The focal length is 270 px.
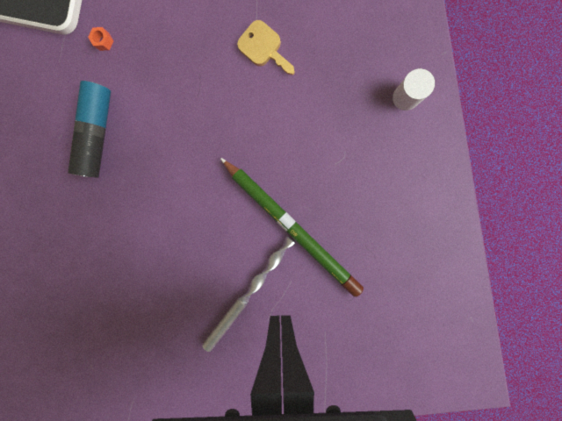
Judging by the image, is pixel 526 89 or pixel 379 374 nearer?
pixel 379 374

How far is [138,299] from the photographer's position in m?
0.202

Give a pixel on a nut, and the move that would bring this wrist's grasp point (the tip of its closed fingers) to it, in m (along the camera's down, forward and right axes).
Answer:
[97, 37], offset (-0.191, 0.050, -0.135)

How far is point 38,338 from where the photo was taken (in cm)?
21.1

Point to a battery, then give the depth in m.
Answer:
(89,129), 0.184 m

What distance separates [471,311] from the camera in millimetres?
181

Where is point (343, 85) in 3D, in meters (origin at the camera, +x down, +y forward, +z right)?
(-0.087, 0.184, 0.044)

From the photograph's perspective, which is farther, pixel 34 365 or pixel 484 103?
pixel 484 103

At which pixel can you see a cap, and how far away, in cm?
(414, 89), 16.0 cm

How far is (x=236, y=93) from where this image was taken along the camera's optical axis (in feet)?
0.625

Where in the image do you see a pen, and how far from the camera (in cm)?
(294, 230), 18.0 cm

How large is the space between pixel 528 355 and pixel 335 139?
1143 mm

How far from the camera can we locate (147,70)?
0.196 metres

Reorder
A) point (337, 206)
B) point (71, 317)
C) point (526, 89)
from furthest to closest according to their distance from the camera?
1. point (526, 89)
2. point (71, 317)
3. point (337, 206)

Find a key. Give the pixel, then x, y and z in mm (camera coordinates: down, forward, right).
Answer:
(262, 46), at (-114, 184, -13)

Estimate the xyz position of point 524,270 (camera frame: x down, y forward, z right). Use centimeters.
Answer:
(19.3, 85.1, 78.3)

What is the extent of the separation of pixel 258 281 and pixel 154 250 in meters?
0.083

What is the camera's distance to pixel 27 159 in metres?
0.207

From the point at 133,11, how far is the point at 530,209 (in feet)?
3.680

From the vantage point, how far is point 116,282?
20.3 centimetres

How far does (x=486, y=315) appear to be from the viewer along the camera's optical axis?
0.180 m

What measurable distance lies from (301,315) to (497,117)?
101.0 centimetres
